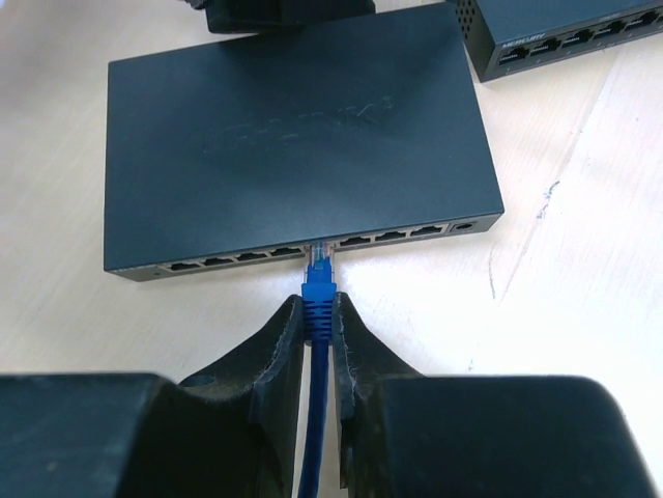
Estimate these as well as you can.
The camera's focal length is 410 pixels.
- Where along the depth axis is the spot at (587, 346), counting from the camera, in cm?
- 15.8 cm
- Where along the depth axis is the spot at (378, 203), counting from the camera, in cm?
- 15.5 cm
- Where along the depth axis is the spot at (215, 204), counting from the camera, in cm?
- 16.1 cm
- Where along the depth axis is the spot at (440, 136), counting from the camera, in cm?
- 15.9 cm
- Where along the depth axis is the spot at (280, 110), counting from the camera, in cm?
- 16.8 cm
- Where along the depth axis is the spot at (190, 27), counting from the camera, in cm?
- 21.6 cm
